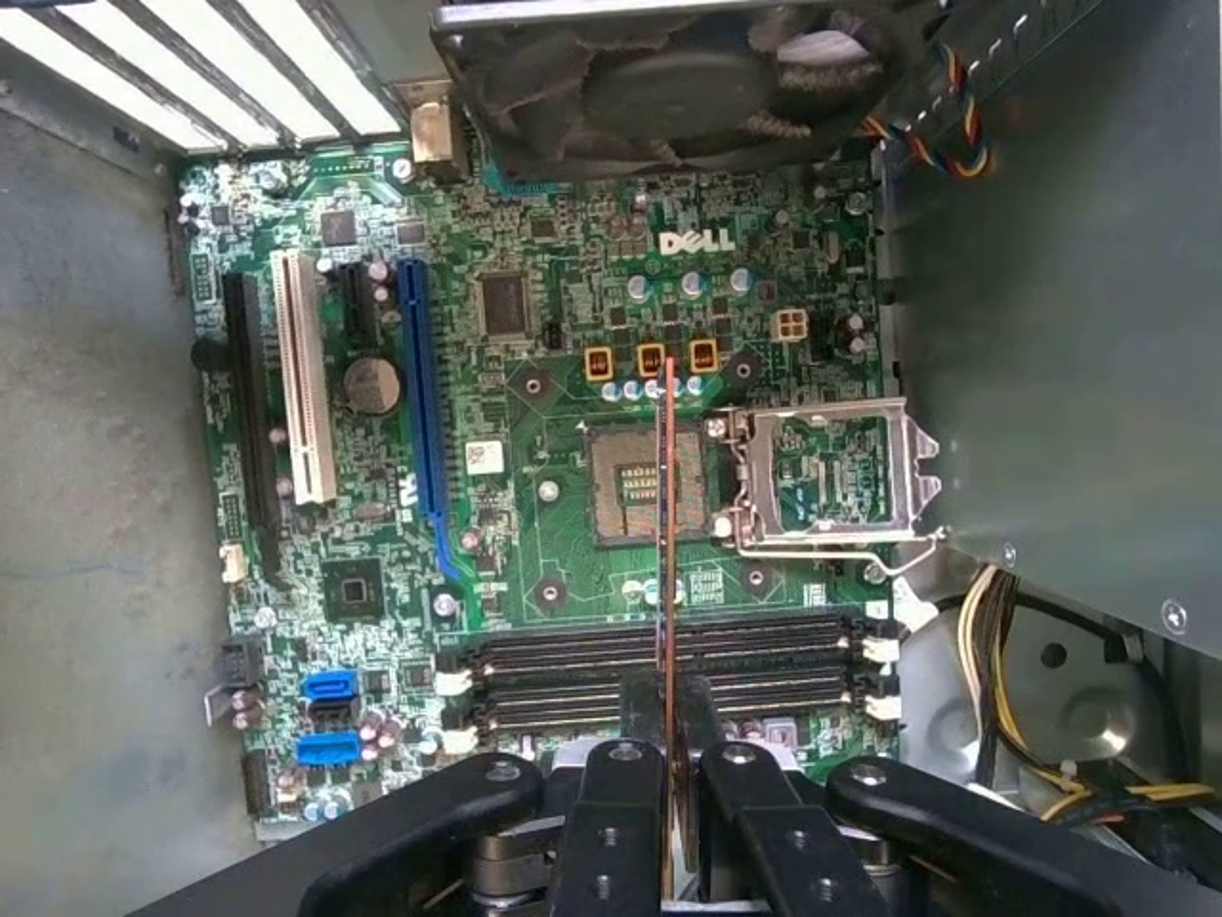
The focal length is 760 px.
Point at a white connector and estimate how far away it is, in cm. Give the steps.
Pixel: (302, 367)
Endpoints: (291, 253), (316, 502)
Span in pixels = sqrt((316 - 291)**2 + (502 - 253)**2) = 250 px
True span ~ 8.5 cm
Depth = focal length * true span / span in pixels = 760 * 8.5 / 250 = 25.8 cm
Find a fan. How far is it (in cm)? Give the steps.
Pixel: (728, 86)
Endpoints: (460, 93), (891, 86)
Span in pixels = sqrt((891 - 460)**2 + (93 - 86)**2) = 431 px
True span ~ 9.5 cm
Depth = focal length * true span / span in pixels = 760 * 9.5 / 431 = 16.8 cm
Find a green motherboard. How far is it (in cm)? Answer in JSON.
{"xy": [461, 568], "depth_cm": 27.6}
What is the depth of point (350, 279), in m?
0.258
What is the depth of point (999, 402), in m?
0.207
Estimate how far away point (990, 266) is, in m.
0.206
